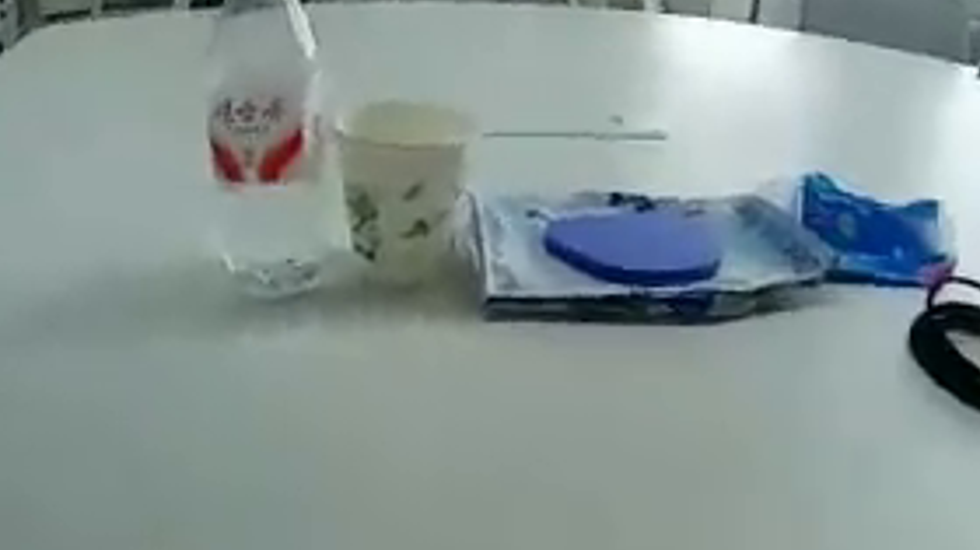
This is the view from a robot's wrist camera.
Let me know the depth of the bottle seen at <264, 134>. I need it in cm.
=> 31.8 cm
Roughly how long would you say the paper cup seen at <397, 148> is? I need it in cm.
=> 9.6 cm
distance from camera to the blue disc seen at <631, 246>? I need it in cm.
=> 41.3 cm
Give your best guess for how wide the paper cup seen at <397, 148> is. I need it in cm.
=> 5.7 cm
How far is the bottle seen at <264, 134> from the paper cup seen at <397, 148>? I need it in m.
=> 0.062 m
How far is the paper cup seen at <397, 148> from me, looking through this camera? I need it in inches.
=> 13.2 in
